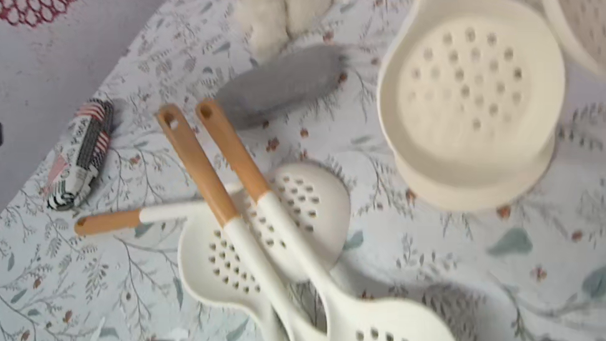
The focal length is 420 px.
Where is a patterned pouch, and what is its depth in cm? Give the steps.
Position in the image: (77, 167)
Endpoints: (60, 210), (102, 99)
Size in the image = √((102 - 60)² + (210 - 99)²) = 119 px
True size ≈ 15.5 cm
Distance = focal length · true size / size in the image = 420 · 15.5 / 119 = 54.7 cm
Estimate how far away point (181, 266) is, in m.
0.393
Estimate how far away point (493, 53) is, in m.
0.246
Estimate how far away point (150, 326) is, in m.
0.404
